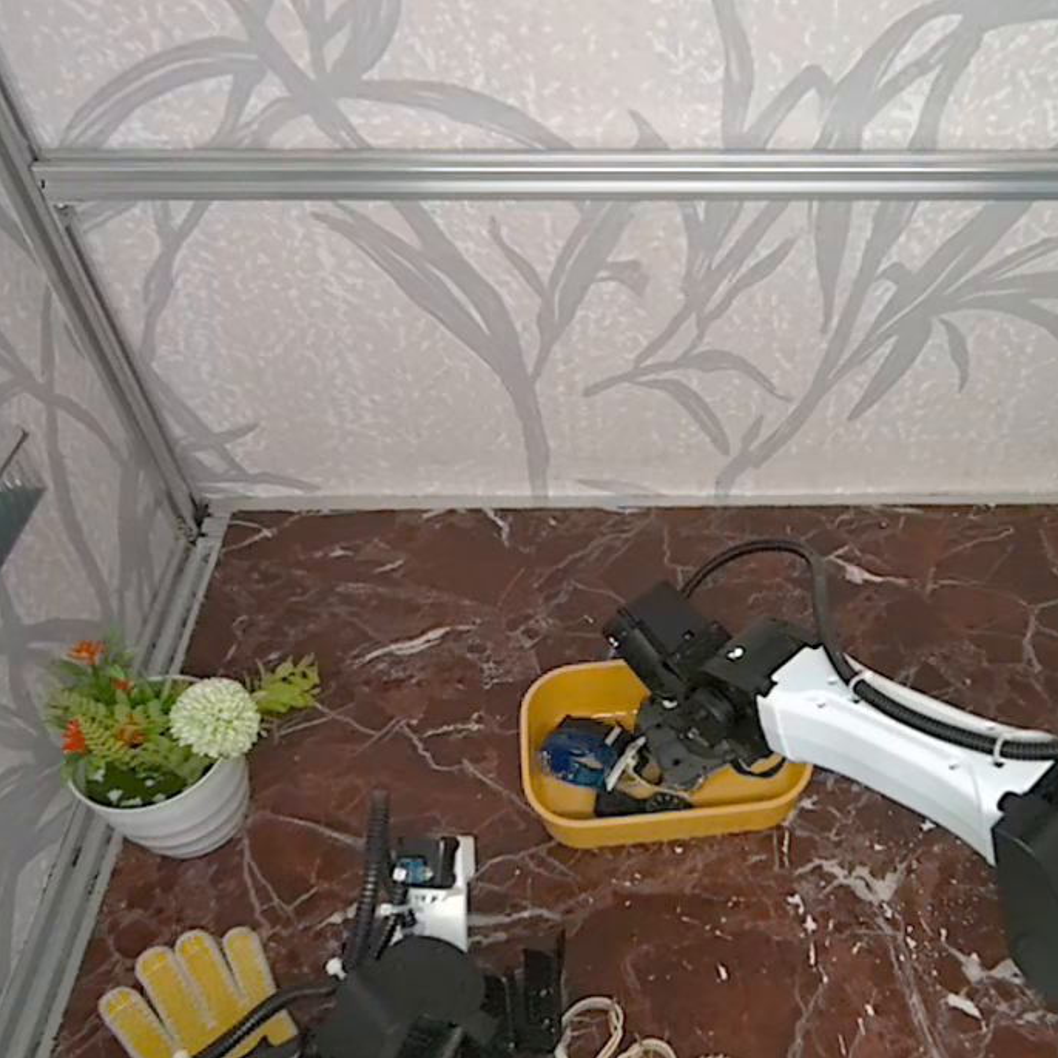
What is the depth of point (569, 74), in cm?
92.1
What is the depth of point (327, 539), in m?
1.22
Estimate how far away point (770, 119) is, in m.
0.95
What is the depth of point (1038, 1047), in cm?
86.6
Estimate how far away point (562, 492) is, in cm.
127.0
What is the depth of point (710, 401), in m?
1.18
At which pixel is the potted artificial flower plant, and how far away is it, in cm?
(165, 768), 90.1 cm
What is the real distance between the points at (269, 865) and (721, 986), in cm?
39.2
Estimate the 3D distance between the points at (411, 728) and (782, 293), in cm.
53.8
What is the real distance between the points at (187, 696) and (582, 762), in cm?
32.8
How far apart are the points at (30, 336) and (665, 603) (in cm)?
64.5
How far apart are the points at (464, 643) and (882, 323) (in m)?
0.52
